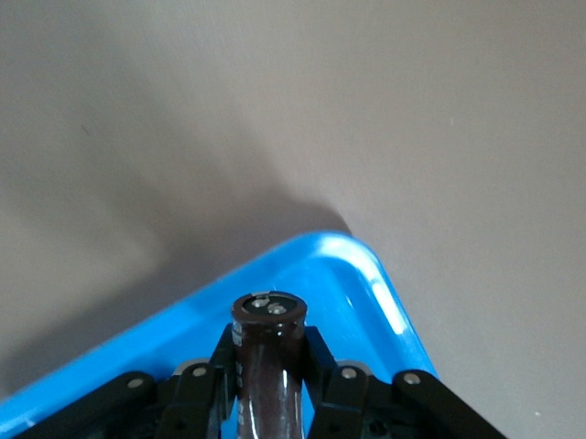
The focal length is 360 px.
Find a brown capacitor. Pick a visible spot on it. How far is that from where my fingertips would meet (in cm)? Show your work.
Where the fingertips would meet: pixel (273, 357), depth ≈ 16.4 cm
Brown capacitor: pixel (267, 326), depth ≈ 12.6 cm
Forward = object depth − fingertip depth = 12.6 − 16.4 = -3.8 cm
Right of the fingertips ≈ 0.0 cm
Down from the fingertips ≈ -2.5 cm
Total distance = √(forward² + right² + down²) = √((-3.8)² + 0.0² + (-2.5)²) = 4.5 cm
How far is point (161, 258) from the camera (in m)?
0.20
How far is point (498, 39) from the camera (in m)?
0.19
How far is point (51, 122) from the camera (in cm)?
17.1
